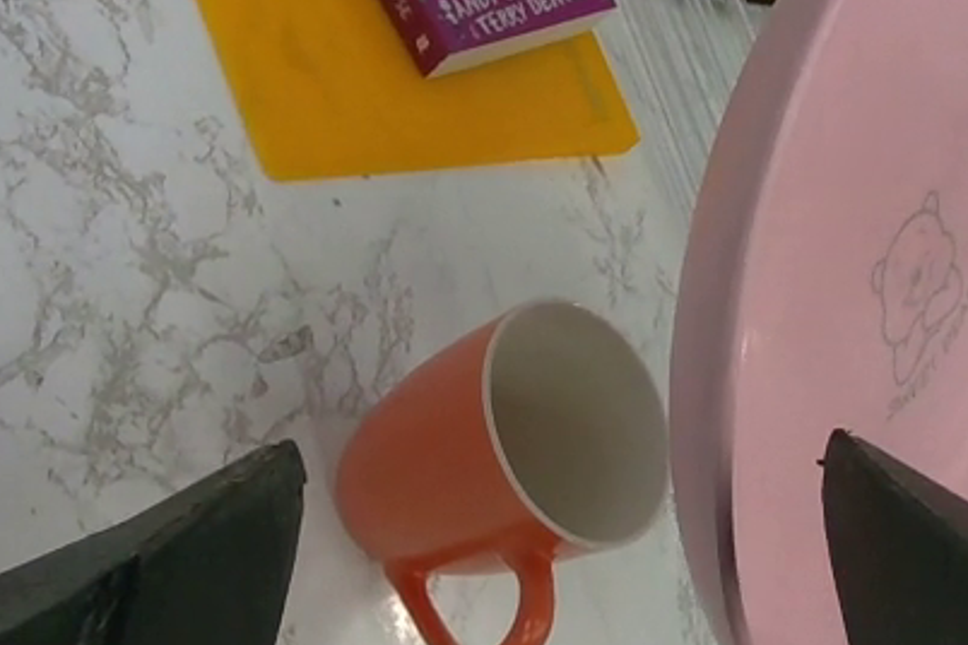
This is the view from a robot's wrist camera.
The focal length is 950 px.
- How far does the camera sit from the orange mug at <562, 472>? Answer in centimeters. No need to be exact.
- 34 cm from the camera.
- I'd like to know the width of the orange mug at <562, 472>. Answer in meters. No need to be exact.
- Maybe 0.11 m.
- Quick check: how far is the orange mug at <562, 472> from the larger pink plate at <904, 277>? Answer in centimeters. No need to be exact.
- I get 16 cm.
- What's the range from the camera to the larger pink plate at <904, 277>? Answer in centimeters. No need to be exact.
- Close to 21 cm.
